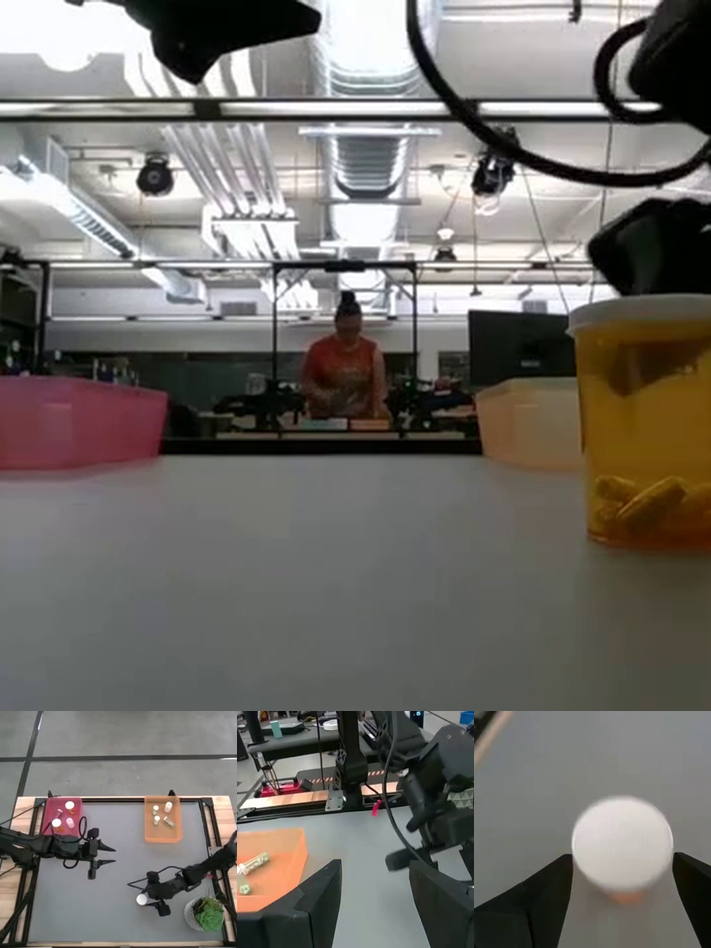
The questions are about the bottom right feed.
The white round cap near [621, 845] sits 1.2 centimetres from the gripper's fingertips.
